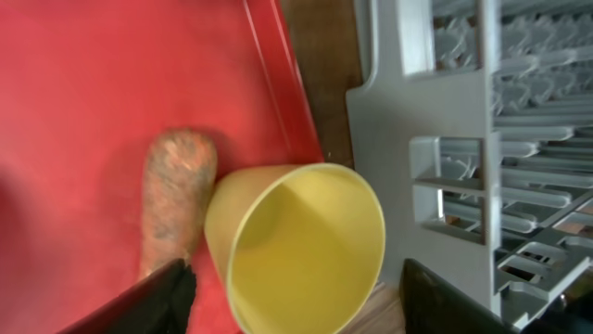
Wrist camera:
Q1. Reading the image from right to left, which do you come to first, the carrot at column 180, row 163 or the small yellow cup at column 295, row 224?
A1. the small yellow cup

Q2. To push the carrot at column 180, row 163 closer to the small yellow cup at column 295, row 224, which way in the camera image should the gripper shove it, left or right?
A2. right

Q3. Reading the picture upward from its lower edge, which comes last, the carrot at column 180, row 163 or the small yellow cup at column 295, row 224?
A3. the carrot

